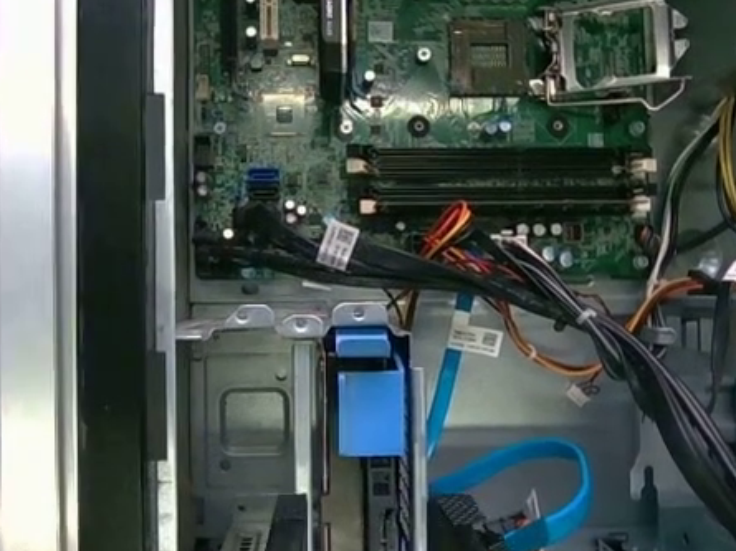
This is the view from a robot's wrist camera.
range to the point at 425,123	35.2 centimeters
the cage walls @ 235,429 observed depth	35.4 centimeters
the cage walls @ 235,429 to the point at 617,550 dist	21.6 centimeters
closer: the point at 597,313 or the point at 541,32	the point at 597,313
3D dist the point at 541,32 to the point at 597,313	16.0 centimeters
